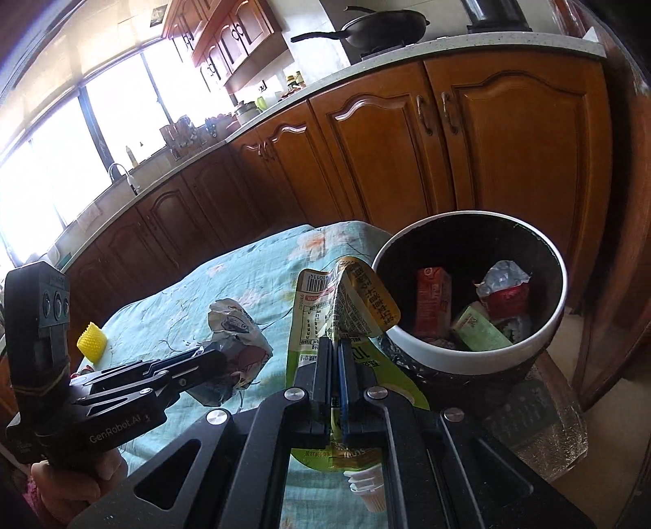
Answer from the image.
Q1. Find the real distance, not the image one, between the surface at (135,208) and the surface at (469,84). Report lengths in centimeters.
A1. Approximately 166.1 cm.

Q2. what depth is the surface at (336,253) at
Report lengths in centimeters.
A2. Approximately 34.8 cm.

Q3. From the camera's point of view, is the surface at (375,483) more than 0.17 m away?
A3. No.

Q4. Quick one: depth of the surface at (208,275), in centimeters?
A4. Approximately 47.1 cm.

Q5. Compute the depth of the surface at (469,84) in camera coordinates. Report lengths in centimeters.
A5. Approximately 37.3 cm.

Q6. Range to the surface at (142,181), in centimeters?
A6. Approximately 139.1 cm.

